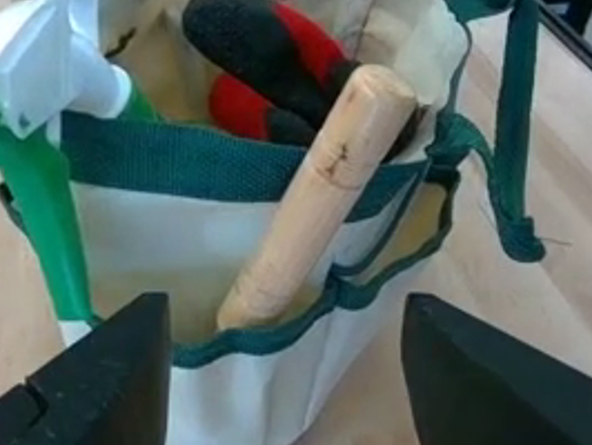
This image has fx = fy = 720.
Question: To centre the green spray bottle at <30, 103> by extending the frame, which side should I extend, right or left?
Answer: left

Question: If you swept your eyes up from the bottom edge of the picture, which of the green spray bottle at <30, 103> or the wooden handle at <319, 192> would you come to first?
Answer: the wooden handle

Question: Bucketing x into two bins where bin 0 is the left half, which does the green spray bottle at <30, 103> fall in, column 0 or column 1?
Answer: column 0

